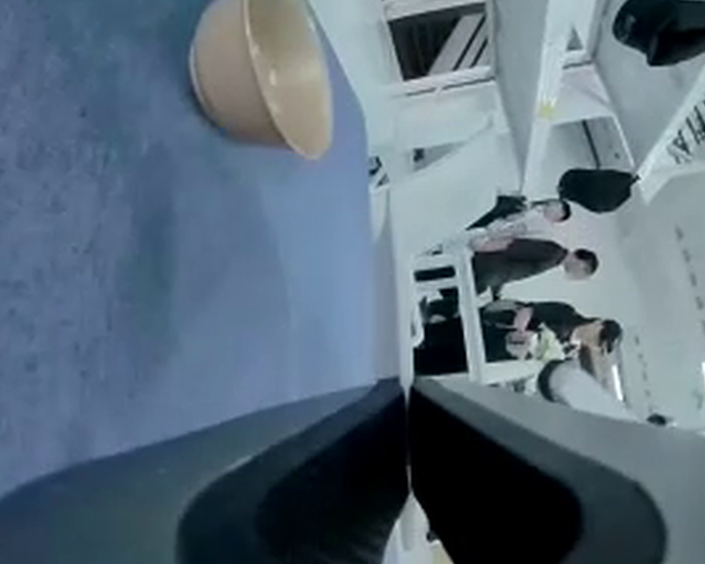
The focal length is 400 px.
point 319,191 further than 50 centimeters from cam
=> No.
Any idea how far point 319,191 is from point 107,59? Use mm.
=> Approx. 222 millimeters.
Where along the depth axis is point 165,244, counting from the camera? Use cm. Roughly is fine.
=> Approx. 17 centimeters.
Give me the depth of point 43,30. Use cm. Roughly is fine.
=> Approx. 10 centimeters.
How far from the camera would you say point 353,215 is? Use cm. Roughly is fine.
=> Approx. 43 centimeters.
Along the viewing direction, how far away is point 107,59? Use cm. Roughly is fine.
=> Approx. 13 centimeters.
